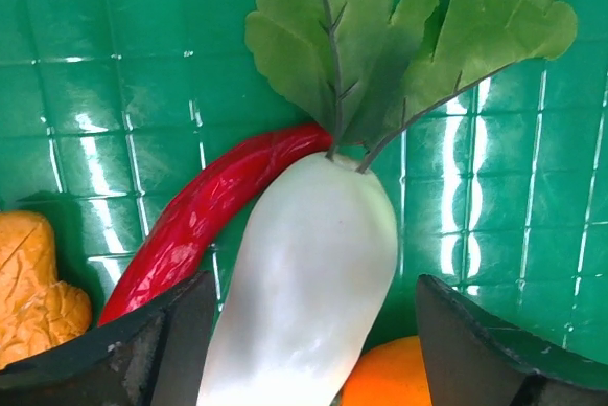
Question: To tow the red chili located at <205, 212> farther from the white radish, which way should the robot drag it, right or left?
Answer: left

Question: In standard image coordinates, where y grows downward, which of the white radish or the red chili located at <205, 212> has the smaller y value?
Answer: the red chili

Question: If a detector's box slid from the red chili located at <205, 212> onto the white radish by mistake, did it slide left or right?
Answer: right

